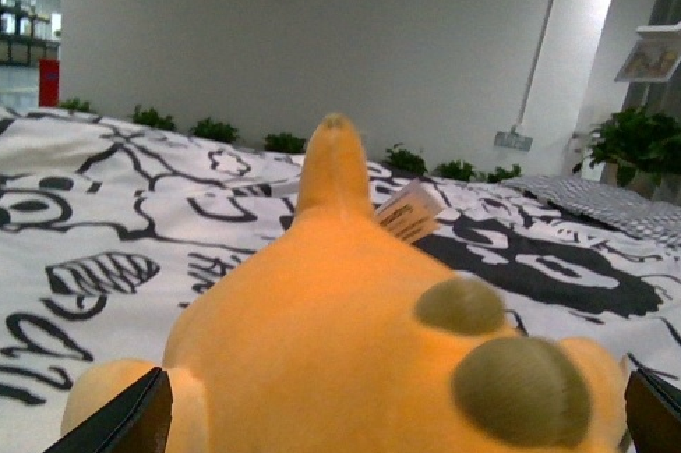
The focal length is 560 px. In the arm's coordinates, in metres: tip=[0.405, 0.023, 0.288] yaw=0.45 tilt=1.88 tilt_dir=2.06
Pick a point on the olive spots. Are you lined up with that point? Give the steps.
Olive spots: pixel (524, 392)
Where the gripper would land if it went straight down: (392, 388)
Error right in the image: about 0.018 m
Error up in the image: about -0.016 m
Image right, in the arm's axes = (cos(yaw), sin(yaw)) = (cos(0.45), sin(0.45)) = (0.900, 0.435)
Image up, in the arm's axes = (-sin(yaw), cos(yaw)) = (-0.435, 0.900)
Move = error right * image right + error up * image up = 0.018 * (0.900, 0.435) + (-0.016) * (-0.435, 0.900) = (0.023, -0.007) m
New position = tip + move = (0.405, 0.023) + (0.023, -0.007) = (0.428, 0.016) m
Distance to move = sqrt(0.023^2 + (-0.007)^2) = 0.024 m
Lined up (within 0.02 m)? 0.024 >= 0.02, so no
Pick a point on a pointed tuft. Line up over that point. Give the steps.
Pointed tuft: pixel (335, 163)
Where the gripper would land if it went straight down: (392, 388)
Error right in the image: about -0.018 m
Error up in the image: about 0.149 m
Image right, in the arm's axes = (cos(yaw), sin(yaw)) = (cos(0.45), sin(0.45)) = (0.900, 0.435)
Image up, in the arm's axes = (-sin(yaw), cos(yaw)) = (-0.435, 0.900)
Move = error right * image right + error up * image up = -0.018 * (0.900, 0.435) + 0.149 * (-0.435, 0.900) = (-0.081, 0.126) m
New position = tip + move = (0.405, 0.023) + (-0.081, 0.126) = (0.324, 0.149) m
Distance to move = sqrt((-0.081)^2 + 0.126^2) = 0.150 m
Lined up before the move (within 0.02 m)? 0.150 >= 0.02, so no
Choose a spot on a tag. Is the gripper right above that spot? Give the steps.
Tag: pixel (408, 209)
Where the gripper would land if it went straight down: (392, 388)
Error right in the image: about 0.018 m
Error up in the image: about 0.164 m
Image right, in the arm's axes = (cos(yaw), sin(yaw)) = (cos(0.45), sin(0.45)) = (0.900, 0.435)
Image up, in the arm's axes = (-sin(yaw), cos(yaw)) = (-0.435, 0.900)
Move = error right * image right + error up * image up = 0.018 * (0.900, 0.435) + 0.164 * (-0.435, 0.900) = (-0.055, 0.155) m
New position = tip + move = (0.405, 0.023) + (-0.055, 0.155) = (0.350, 0.178) m
Distance to move = sqrt((-0.055)^2 + 0.155^2) = 0.164 m
Lined up (within 0.02 m)? 0.164 >= 0.02, so no
